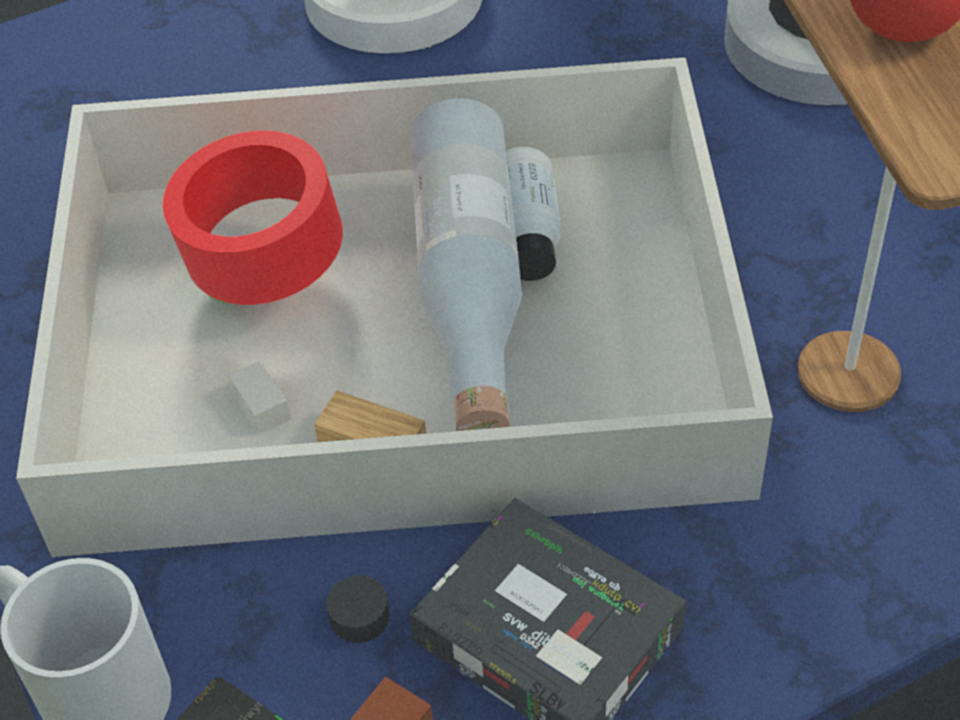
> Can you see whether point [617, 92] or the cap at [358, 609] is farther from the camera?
point [617, 92]
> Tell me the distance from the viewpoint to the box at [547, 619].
81.2 cm
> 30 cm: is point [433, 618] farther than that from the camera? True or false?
true
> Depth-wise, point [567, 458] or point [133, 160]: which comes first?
point [567, 458]
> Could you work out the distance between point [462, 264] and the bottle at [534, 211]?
9.7 cm
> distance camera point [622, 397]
93.7 cm
